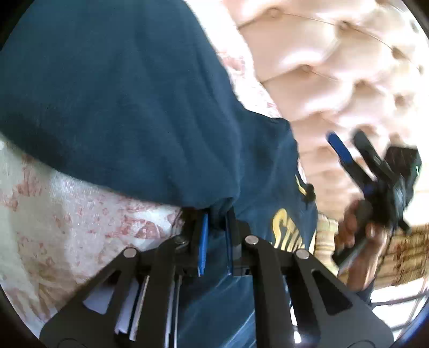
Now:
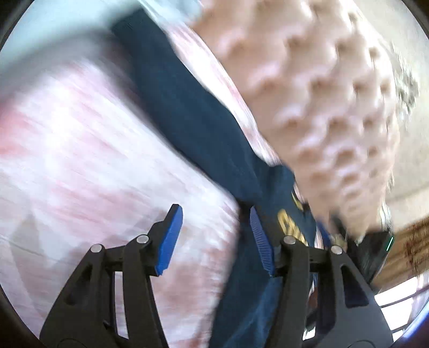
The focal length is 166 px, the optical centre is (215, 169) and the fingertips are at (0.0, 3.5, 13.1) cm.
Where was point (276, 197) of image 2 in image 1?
[272, 182]
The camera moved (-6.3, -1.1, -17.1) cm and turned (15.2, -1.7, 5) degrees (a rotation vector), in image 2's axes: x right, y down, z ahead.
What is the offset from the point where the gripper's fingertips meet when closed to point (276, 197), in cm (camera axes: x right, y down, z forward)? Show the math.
In image 1: (272, 182)
Lens distortion: too large to triangulate
Depth ≈ 30.3 cm
Right of the camera ≈ 11.6 cm
Down from the camera ≈ 5.6 cm
Offset = (right, down, depth) - fingertips = (11.6, 5.6, 30.3) - (0.0, 3.5, 13.1) = (11.6, 2.1, 17.2) cm
Between the fingers? no
